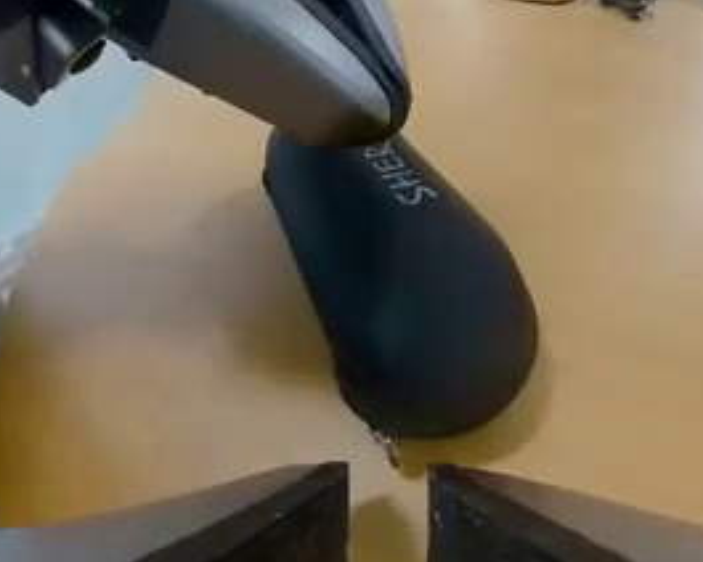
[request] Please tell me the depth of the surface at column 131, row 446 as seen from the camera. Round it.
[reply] 15 centimetres
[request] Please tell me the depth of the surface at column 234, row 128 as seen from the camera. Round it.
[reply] 30 centimetres
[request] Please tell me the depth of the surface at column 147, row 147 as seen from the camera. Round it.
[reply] 31 centimetres
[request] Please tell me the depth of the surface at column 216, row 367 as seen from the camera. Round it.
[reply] 17 centimetres
